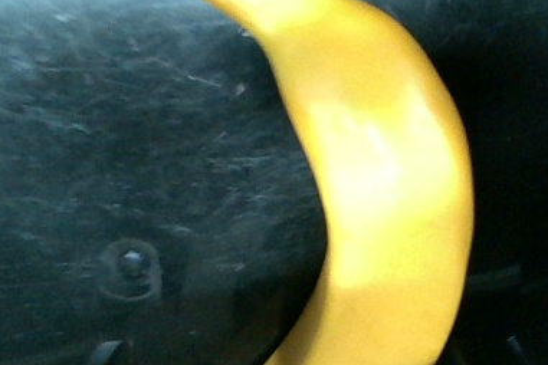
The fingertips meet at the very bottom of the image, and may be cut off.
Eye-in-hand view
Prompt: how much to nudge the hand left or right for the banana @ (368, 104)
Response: The off-center distance of the banana @ (368, 104) from the gripper centerline is 0.020 meters to the right.

